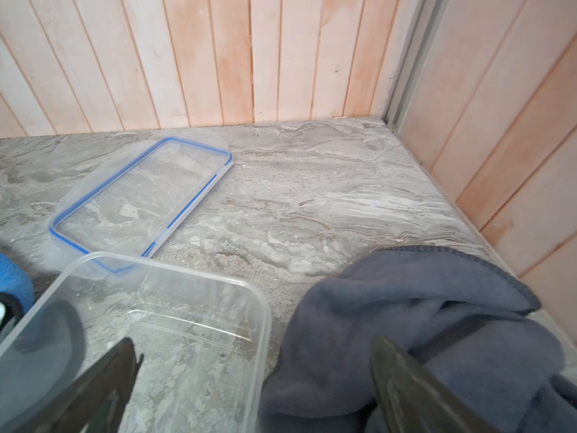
The TCP must translate sideways to align with the dark cloth near (430, 318), by 0.111 m right.
From where the picture was taken, the dark cloth near (430, 318) is about 0.156 m away.
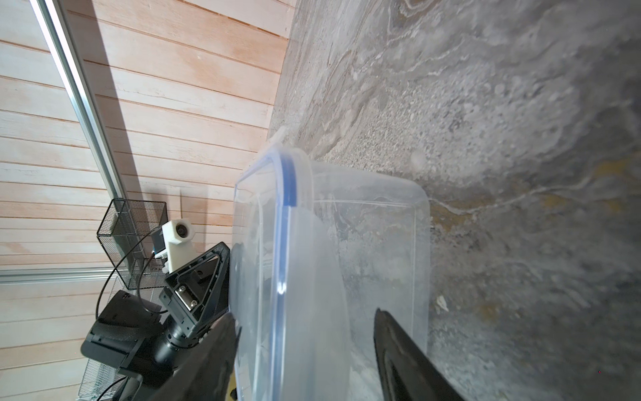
The TCP must translate sideways to align with the box near (381, 243), by 0.051 m right.
From where the picture was taken, the box near (381, 243) is about 0.160 m away.
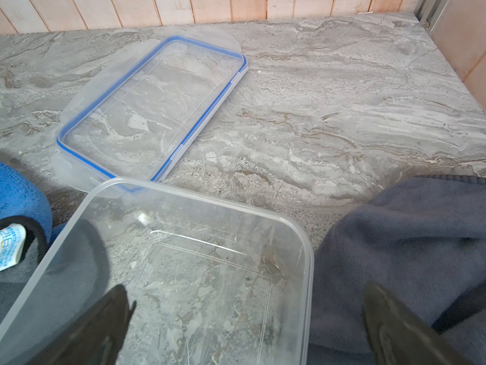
The TCP must translate sideways to align with the grey cloth near (460, 246), by 0.131 m right.
From where the picture was taken, the grey cloth near (460, 246) is about 0.150 m away.
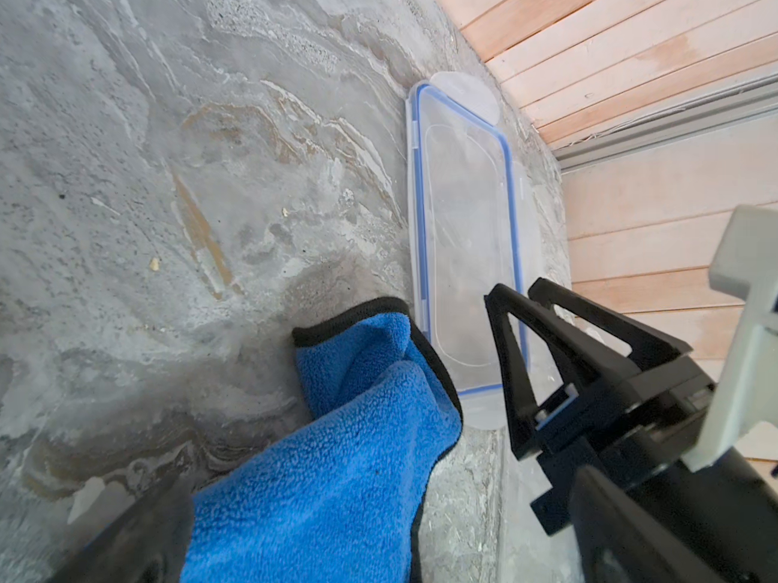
The TCP must translate sideways to align with the blue cloth near (327, 485), by 0.020 m left.
From where the picture was taken, the blue cloth near (327, 485) is about 0.143 m away.
